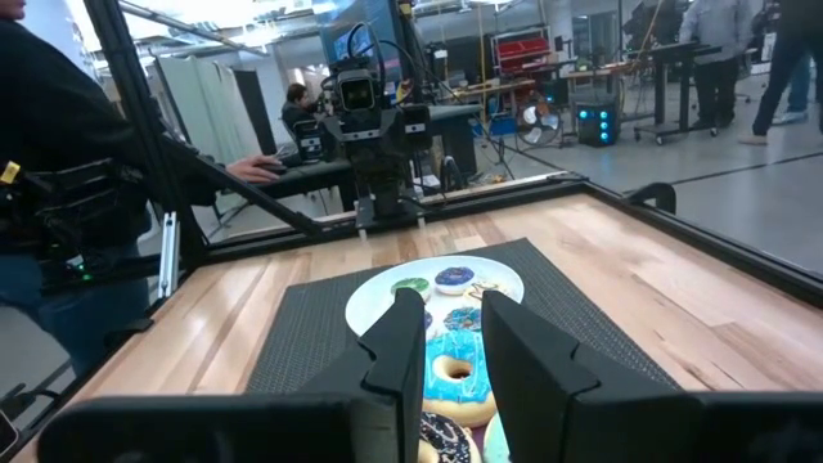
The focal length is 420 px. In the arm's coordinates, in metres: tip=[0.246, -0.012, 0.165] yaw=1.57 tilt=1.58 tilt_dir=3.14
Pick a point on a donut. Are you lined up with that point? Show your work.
Donut: pixel (458, 398)
Going straight down, the gripper lands: below the image
Gap right in the image ≈ 0.002 m
Gap up in the image ≈ 0.141 m
Image right, in the arm's axes = (cos(yaw), sin(yaw)) = (cos(1.57), sin(1.57)) = (0.001, 1.000)
Image up, in the arm's axes = (-sin(yaw), cos(yaw)) = (-1.000, 0.001)
Move = gap right · image right + gap up · image up = 0.002 · (0.001, 1.000) + 0.141 · (-1.000, 0.001) = (-0.141, 0.002) m
New position = tip + move = (0.246, -0.012) + (-0.141, 0.002) = (0.105, -0.010) m
Length of the move = √((-0.141)² + 0.002²) = 0.141 m
Lined up (within 0.02 m)? 0.141 ≥ 0.02, so no
